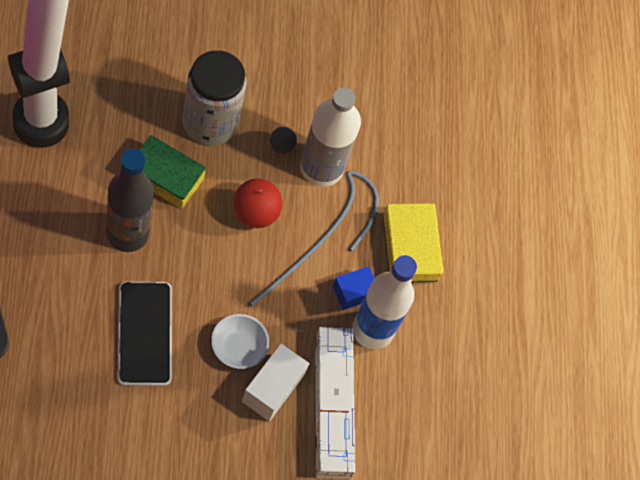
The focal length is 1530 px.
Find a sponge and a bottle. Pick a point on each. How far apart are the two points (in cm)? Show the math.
Sponge: pixel (414, 238), depth ≈ 216.3 cm
Bottle: pixel (129, 204), depth ≈ 199.4 cm
Offset in the image plane ≈ 38.5 cm
Depth offset = 216.3 − 199.4 = 16.9 cm
Total distance = √(offset in the image plane² + depth offset²) = √(38.5² + 16.9²) = 42.0 cm
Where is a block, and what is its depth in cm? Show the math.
Position in the image: (352, 287)
Opposite edges: (350, 272), (360, 304)
Span in pixels = √((360 − 350)² + (304 − 272)²) = 34 px
True span ≈ 4.9 cm
Distance = focal length × true span ÷ span in pixels = 1530 × 4.9 ÷ 34 = 220.5 cm
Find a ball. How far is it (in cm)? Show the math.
Position in the image: (283, 140)
Opposite edges: (270, 140), (296, 140)
Span in pixels = 296 − 270 = 26 px
True span ≈ 3.7 cm
Distance = focal length × true span ÷ span in pixels = 1530 × 3.7 ÷ 26 = 217.7 cm
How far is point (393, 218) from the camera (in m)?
2.170
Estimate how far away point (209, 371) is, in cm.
207.6
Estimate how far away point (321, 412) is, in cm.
203.6
